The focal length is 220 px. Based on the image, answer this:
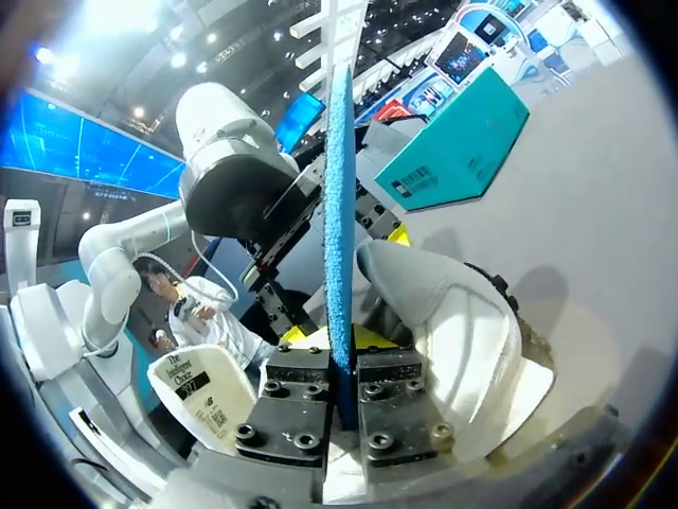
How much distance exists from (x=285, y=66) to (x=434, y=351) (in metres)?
7.090

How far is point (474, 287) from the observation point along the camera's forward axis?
0.078 meters

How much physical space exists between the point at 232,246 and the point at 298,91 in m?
5.890

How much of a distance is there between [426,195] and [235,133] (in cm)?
40.8

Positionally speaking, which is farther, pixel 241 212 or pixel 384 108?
pixel 384 108

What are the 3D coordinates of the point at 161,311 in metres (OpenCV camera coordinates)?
(-4.714, 1.730, 4.212)

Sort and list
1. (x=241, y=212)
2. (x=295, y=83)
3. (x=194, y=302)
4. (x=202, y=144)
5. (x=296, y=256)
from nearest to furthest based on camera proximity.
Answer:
(x=241, y=212) < (x=202, y=144) < (x=194, y=302) < (x=296, y=256) < (x=295, y=83)

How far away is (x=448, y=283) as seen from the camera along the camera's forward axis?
0.078 metres

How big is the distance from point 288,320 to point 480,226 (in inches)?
10.08

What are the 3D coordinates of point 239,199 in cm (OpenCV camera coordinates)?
(-6.9, -3.0, 13.7)

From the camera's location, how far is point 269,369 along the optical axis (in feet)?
0.212

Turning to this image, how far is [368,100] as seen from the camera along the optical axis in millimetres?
6567

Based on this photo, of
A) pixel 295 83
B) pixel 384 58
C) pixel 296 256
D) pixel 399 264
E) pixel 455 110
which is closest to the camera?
pixel 399 264

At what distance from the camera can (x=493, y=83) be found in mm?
292

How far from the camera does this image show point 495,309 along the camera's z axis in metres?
0.073

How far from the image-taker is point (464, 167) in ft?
0.984

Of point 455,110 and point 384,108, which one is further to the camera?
point 384,108

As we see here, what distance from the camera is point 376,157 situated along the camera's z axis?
8.416ft

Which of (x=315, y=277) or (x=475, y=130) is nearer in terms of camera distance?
(x=475, y=130)

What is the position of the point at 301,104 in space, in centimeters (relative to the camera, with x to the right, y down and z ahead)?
(-134.4, -444.7, 607.7)

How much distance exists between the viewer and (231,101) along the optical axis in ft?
0.641

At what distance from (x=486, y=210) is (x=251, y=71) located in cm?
649.9

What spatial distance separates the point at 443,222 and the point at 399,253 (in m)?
0.333
